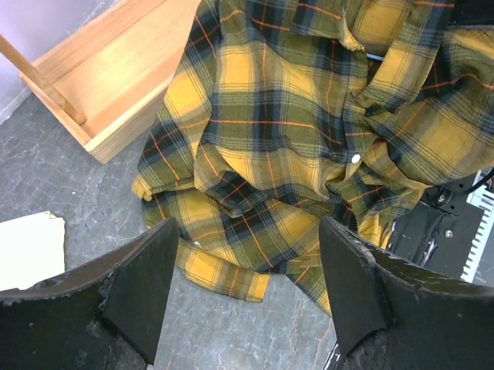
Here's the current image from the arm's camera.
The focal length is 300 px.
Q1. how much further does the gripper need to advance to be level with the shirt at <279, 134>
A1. Around 7.9 in forward.

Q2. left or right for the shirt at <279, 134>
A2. For the shirt at <279, 134>, it's right.

